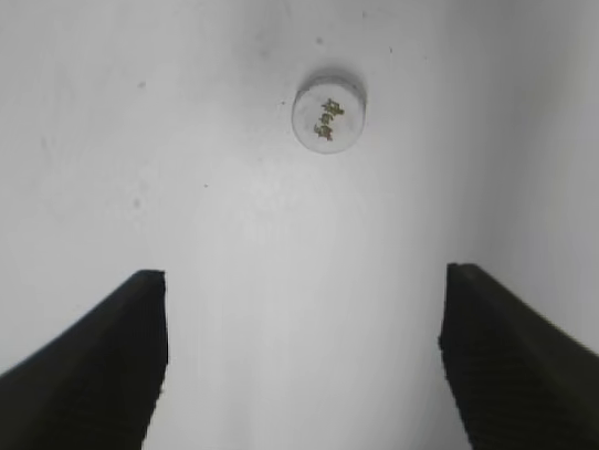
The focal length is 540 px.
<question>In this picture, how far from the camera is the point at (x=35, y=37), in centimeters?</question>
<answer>21.5 cm.</answer>
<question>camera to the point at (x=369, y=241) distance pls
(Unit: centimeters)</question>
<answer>23.9 cm.</answer>
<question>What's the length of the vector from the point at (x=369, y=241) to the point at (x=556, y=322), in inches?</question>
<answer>3.7 in.</answer>
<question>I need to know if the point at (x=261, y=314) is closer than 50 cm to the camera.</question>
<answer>Yes.</answer>
